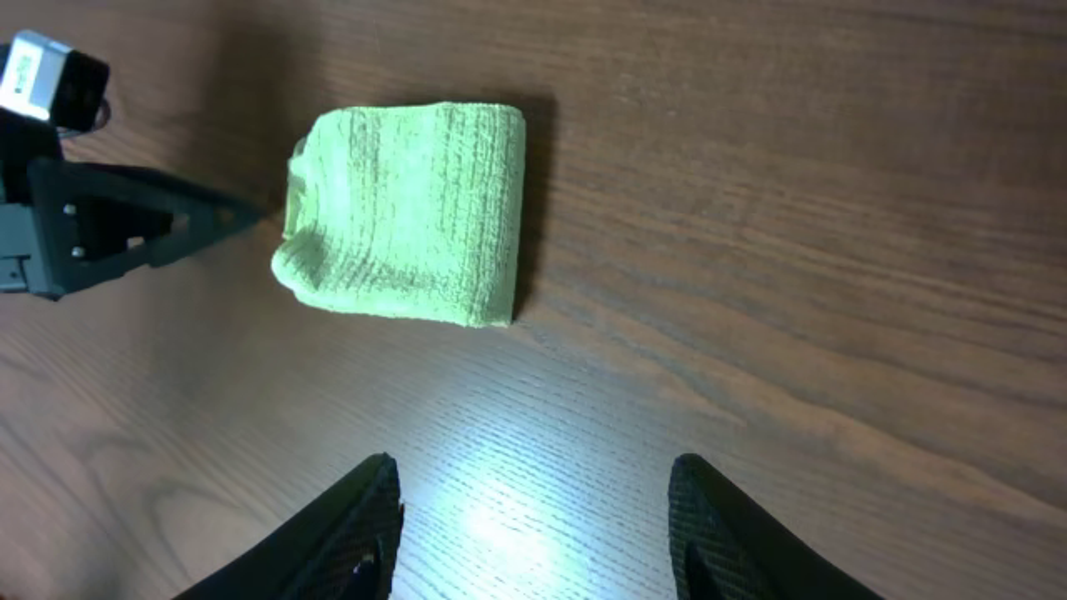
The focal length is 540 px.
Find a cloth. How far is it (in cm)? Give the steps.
Location: (397, 249)
Edge pixels: (389, 315), (408, 107)
Span in the image = sqrt((408 - 389)**2 + (315 - 107)**2) = 209 px
Actual span ~ 11.2 cm
Depth = focal length * actual span / span in the image = 540 * 11.2 / 209 = 28.9 cm
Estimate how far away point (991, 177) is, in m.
0.224
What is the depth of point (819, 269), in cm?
24.6
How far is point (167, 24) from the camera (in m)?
0.433
